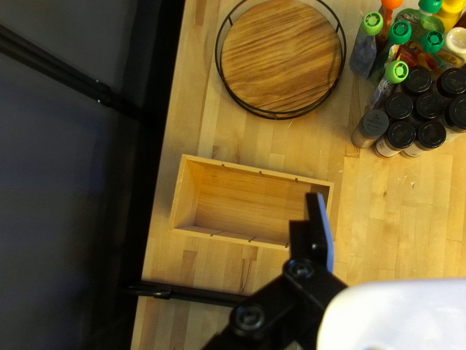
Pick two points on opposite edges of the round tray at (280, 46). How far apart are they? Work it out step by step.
Physical span ≈ 24.7 cm
Edge pixels: (215, 59), (345, 59)
Apparent span = 345 - 215 = 130 px
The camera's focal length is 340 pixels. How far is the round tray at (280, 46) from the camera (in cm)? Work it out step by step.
Distance = focal length · physical span / apparent span = 340 · 24.7 / 130 = 64.6 cm
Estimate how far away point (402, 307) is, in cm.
7.4
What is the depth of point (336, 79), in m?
0.631
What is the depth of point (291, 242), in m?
0.126
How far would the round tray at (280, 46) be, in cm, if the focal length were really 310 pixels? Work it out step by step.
Distance = focal length · physical span / apparent span = 310 · 24.7 / 130 = 58.9 cm
